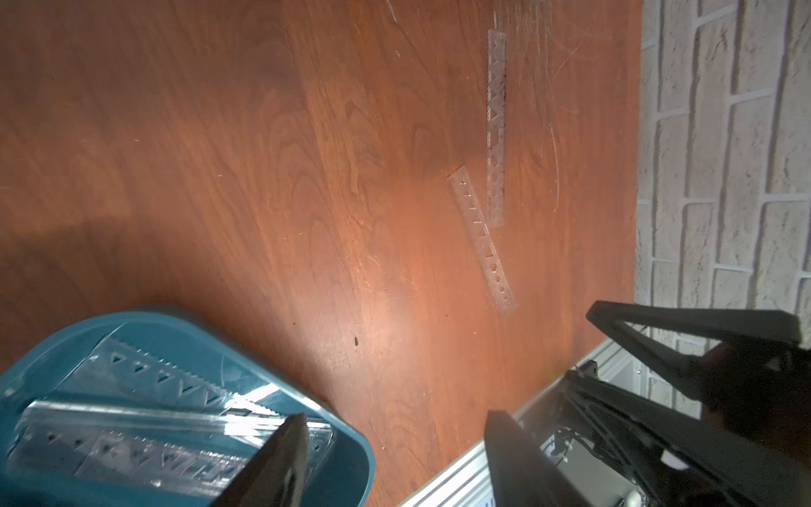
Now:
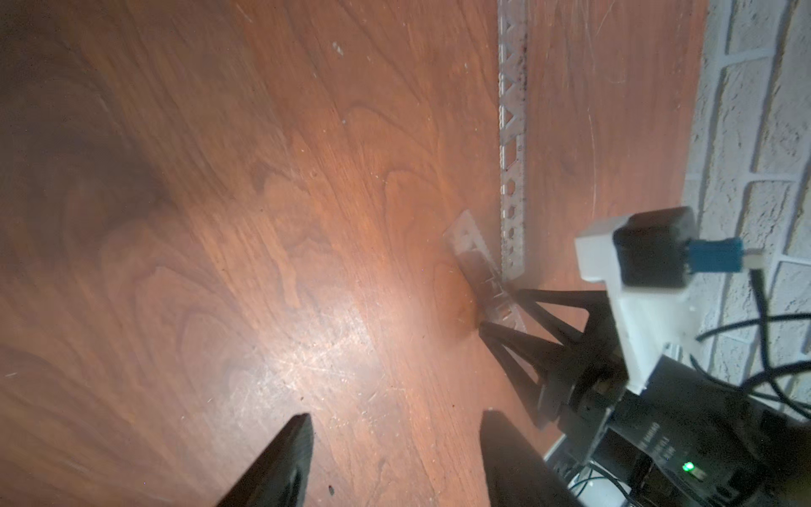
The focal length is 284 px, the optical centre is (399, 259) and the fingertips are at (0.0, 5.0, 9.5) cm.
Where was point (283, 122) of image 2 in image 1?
[366, 84]
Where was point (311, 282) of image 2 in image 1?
[366, 179]
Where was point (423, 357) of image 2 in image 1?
[428, 263]
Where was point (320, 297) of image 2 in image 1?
[370, 192]
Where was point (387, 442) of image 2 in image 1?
[398, 321]
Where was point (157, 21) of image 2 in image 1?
[320, 24]
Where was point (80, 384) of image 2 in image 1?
[245, 194]
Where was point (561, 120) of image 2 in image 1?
[530, 126]
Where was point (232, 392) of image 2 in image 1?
[312, 236]
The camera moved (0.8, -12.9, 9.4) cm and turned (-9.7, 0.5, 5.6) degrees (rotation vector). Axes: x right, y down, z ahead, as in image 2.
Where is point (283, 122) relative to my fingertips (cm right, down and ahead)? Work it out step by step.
Same point in image 1: (366, 84)
Lens distortion: small, but non-square pixels can throw off triangulation
Depth by eye ≈ 14.5 cm
Right of the camera ≈ -5.9 cm
Down from the camera ≈ -6.6 cm
Offset = (right, down, depth) − fingertips = (-5.9, -6.6, 14.5) − (0.0, 5.0, 9.5) = (-5.9, -11.6, 5.0) cm
Between the fingers? no
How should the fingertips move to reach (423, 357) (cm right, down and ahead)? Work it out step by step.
Same point in image 1: (428, 263)
Lens distortion: small
Corrected for the turn = (428, 263) rotated by (9.7, -0.5, -5.6) degrees = (424, 212)
Shift in y = 212 − 357 = -145 px
Pixels from centre = 212 − 259 = -47 px
Depth = (focal length × move down − pixels from centre × move ahead) / shift = (284 × (-12.9) − (-47) × 9.4) / (-145) = (-3663.6 − (-441.8)) / (-145) = -3221.8 / (-145) = 22.2 cm
Right of the camera ≈ 1.9 cm
Down from the camera ≈ 7.2 cm
Offset = (right, down, depth) − fingertips = (1.9, 7.2, 22.2) − (0.0, 5.0, 9.5) = (1.9, 2.2, 12.7) cm
Between the fingers? no
